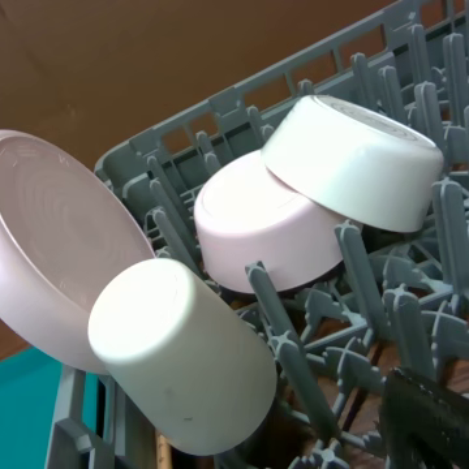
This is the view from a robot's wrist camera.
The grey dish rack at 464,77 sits 38 centimetres from the gripper's fingertips.
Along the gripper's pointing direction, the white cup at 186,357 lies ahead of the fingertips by 7 centimetres.
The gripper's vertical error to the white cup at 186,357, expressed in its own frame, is 5 centimetres down.
